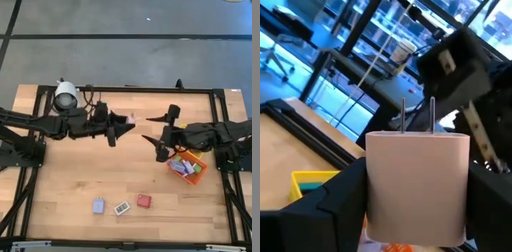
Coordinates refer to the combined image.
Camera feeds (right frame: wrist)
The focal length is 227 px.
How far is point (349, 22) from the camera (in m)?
3.16
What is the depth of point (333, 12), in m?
3.16
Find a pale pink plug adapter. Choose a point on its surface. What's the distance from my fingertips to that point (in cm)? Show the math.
Where the fingertips would meet: pixel (412, 167), depth ≈ 11.0 cm
Pale pink plug adapter: pixel (417, 183), depth ≈ 8.8 cm
Forward = object depth - fingertip depth = 8.8 - 11.0 = -2.2 cm
Right of the fingertips ≈ 0.0 cm
Down from the fingertips ≈ 0.2 cm
Straight-line distance = √(forward² + right² + down²) = √((-2.2)² + 0.0² + 0.2²) = 2.2 cm
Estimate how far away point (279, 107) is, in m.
0.64
